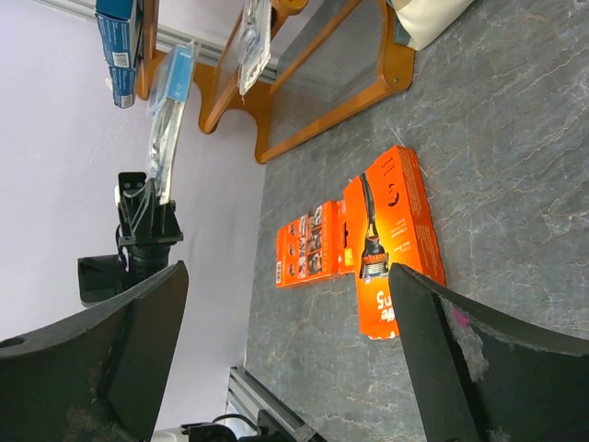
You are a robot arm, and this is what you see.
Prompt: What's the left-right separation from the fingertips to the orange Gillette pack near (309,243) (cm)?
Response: right by 2.7 cm

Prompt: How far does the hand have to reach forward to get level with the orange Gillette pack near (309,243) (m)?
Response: 0.225 m

